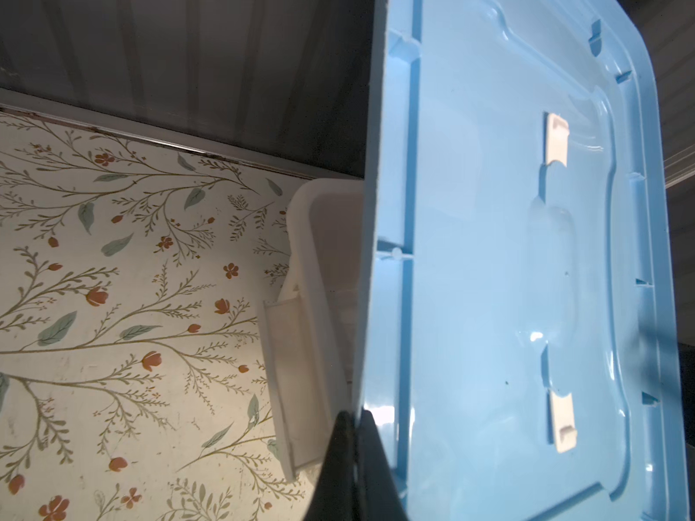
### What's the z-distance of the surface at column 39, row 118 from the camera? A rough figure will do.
approx. 12 inches

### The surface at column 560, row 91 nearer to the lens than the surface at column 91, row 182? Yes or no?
yes

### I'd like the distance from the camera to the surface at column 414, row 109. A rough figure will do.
approx. 5 inches

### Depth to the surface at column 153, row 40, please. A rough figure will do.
approx. 12 inches

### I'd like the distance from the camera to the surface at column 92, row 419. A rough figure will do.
approx. 9 inches

